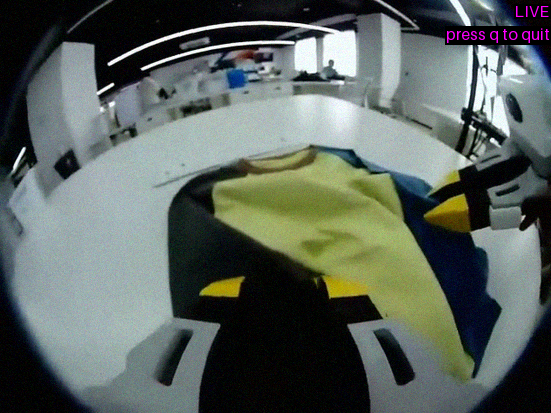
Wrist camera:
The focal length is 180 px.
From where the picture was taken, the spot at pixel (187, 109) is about 3314 mm away.
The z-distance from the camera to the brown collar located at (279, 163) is 266 mm.
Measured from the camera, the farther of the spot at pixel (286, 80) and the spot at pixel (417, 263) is the spot at pixel (286, 80).
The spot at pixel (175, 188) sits 241 mm from the camera.
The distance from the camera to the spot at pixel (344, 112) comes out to 540 mm.
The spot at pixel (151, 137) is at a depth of 520 mm.
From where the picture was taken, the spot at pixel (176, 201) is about 192 mm away.
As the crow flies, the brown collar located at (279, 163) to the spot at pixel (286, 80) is 2395 mm.
